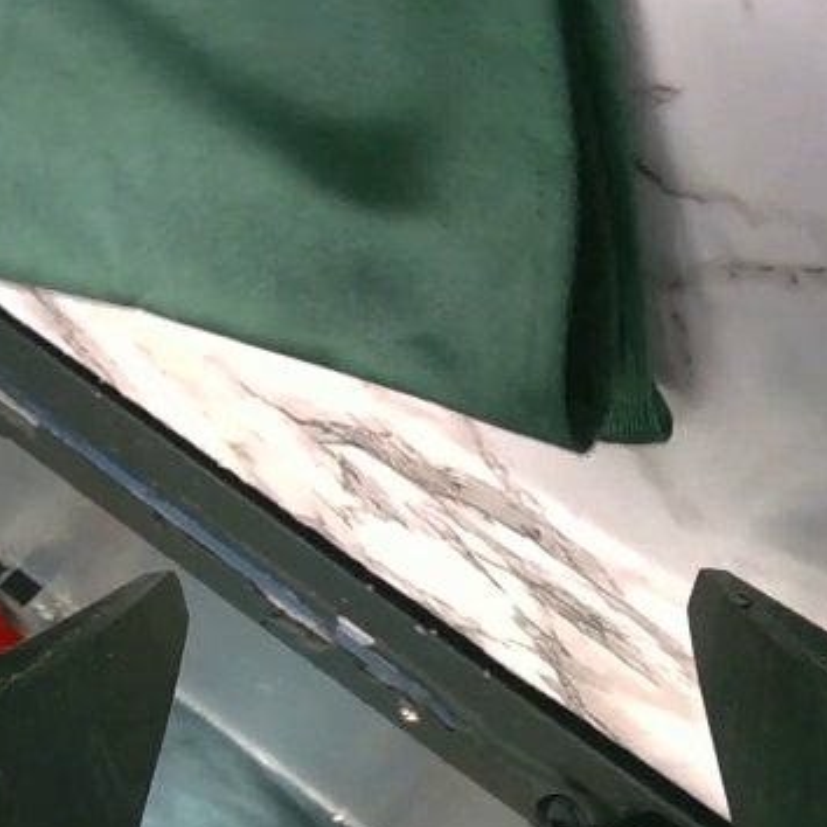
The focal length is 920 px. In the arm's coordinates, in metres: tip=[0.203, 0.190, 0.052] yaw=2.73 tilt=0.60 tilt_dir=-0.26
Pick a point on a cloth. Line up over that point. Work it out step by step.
Cloth: pixel (321, 134)
Spot straight below the gripper: (557, 432)
Offset right in the image ≈ -0.041 m
Offset up in the image ≈ 0.051 m
Image right, in the arm's axes = (cos(yaw), sin(yaw)) = (cos(2.73), sin(2.73)) = (-0.916, 0.400)
Image up, in the arm's axes = (-sin(yaw), cos(yaw)) = (-0.400, -0.916)
Move = offset right · image right + offset up · image up = -0.041 · (-0.916, 0.400) + 0.051 · (-0.400, -0.916) = (0.017, -0.063) m
New position = tip + move = (0.203, 0.190) + (0.017, -0.063) = (0.220, 0.127) m
Length of the move = √(0.017² + (-0.063)²) = 0.065 m
Already lined up (within 0.02 m)? 0.065 ≥ 0.02, so no
